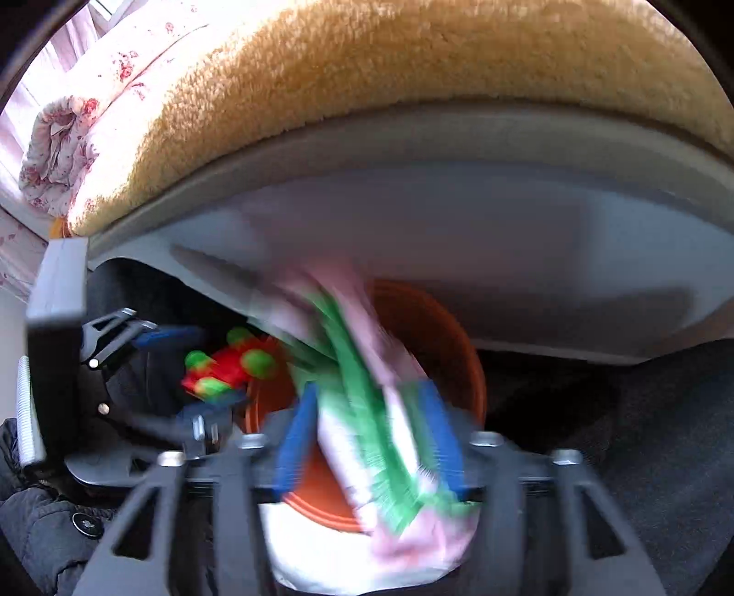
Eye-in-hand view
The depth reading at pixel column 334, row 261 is 23.3 cm.
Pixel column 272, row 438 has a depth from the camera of 7.8 cm.
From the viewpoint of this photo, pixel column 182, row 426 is 12.1 cm away.
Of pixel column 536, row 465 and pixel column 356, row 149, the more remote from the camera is pixel column 356, row 149.
